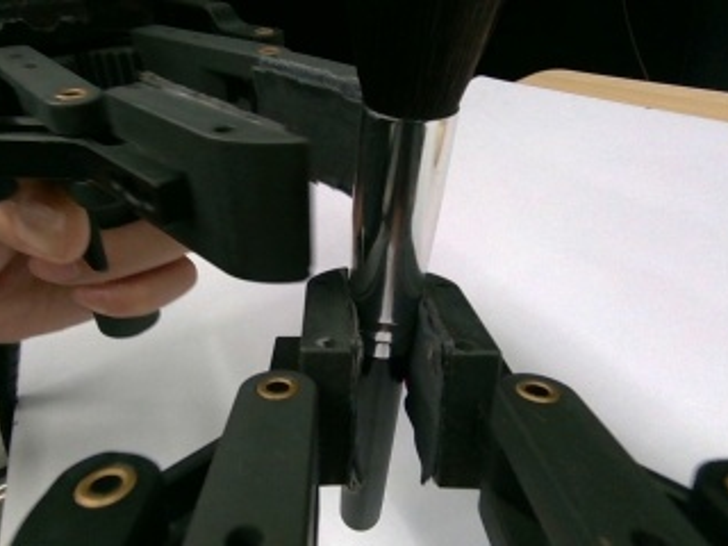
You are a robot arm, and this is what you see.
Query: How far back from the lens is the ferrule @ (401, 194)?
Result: approximately 6.9 cm
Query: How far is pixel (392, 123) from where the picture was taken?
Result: approximately 6.3 cm
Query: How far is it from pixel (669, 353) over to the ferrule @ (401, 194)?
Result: approximately 20.4 cm
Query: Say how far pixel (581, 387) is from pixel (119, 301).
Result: approximately 18.7 cm
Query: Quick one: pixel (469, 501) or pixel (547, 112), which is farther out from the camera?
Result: pixel (547, 112)
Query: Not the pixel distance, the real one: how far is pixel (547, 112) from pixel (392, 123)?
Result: approximately 42.5 cm
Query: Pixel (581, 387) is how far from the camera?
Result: approximately 21.8 cm
